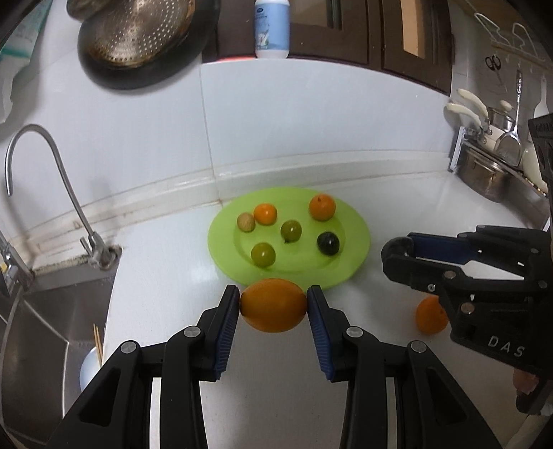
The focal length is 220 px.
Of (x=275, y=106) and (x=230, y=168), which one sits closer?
(x=275, y=106)

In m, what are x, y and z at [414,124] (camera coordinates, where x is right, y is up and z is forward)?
(0.346, 0.257, 0.434)

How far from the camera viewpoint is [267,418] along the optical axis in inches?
5.01

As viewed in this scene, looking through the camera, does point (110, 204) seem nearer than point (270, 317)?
No

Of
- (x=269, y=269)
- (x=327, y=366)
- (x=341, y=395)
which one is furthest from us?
(x=269, y=269)

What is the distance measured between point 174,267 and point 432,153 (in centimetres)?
70.5

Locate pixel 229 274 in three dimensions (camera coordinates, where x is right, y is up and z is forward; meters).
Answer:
(-0.051, -0.055, 0.232)

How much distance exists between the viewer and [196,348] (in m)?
0.068

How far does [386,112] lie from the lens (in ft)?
1.303

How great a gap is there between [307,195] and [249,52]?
0.294 metres

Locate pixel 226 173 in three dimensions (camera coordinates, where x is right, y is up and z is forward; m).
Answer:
(-0.089, 0.092, 0.379)

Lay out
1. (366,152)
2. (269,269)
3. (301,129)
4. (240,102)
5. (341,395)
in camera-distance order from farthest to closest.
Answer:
1. (366,152)
2. (301,129)
3. (240,102)
4. (269,269)
5. (341,395)

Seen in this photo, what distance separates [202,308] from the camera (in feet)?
0.713

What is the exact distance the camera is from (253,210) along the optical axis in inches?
13.44

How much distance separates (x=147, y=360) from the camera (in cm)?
5.9

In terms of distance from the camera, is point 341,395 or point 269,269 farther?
point 269,269

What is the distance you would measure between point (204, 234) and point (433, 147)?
25.52 inches

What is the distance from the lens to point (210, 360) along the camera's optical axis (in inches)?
2.53

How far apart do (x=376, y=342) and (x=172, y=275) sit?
25.4 cm

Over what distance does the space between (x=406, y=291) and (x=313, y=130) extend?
314 millimetres

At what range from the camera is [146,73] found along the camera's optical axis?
0.216 metres

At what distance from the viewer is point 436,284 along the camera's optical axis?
0.302 feet

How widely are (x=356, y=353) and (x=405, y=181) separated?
0.511 m
